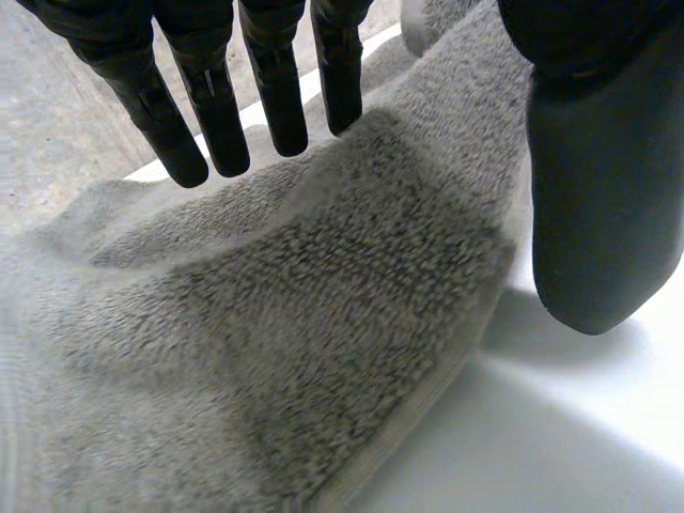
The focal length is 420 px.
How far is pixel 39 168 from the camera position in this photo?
55.0 centimetres

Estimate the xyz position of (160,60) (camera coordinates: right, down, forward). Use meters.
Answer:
(-0.261, -0.287, 0.597)

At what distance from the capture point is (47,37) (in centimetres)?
52.5

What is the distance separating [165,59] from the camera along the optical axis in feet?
1.969

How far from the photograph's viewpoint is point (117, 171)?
602 mm

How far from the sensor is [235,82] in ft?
2.185

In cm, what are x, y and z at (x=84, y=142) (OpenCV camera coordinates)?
(-35.5, -16.2, 57.2)

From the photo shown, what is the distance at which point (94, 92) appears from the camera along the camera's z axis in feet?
1.853

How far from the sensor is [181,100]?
62.7 centimetres

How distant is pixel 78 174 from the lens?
0.576 m

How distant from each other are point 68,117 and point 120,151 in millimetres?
72

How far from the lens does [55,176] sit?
0.562m

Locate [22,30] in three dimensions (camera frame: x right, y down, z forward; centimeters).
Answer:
(-39.2, -28.1, 51.0)

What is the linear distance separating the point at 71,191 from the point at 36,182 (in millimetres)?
39
